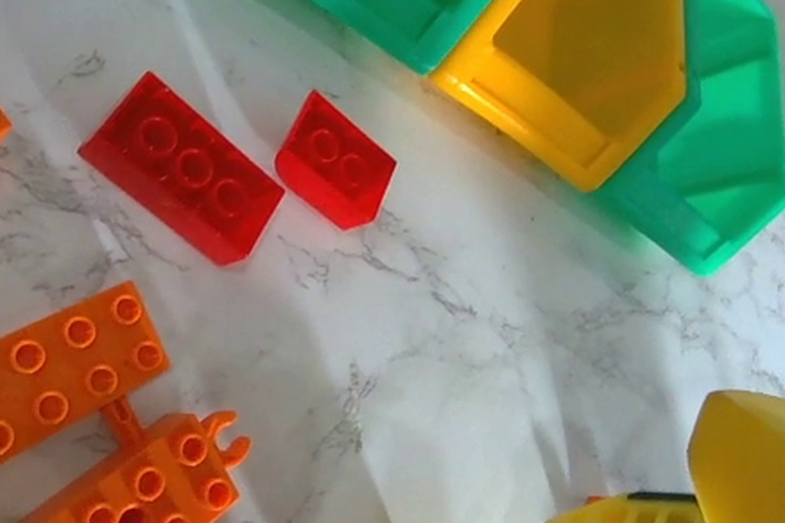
Question: From the viewpoint of someone facing the lens, which side is the red bricks at pixel (181, 163) on when compared to the orange bricks at pixel (49, 369), right or left?
(A) left (B) right
Answer: A

Question: If we cropped this photo down to only its right half, would the red bricks at pixel (181, 163) still be in it?
(A) yes (B) no
Answer: B

Question: Would a gripper entering from the right border of the photo reach the orange bricks at pixel (49, 369) sooner than one entering from the left border?
(A) no (B) yes
Answer: A

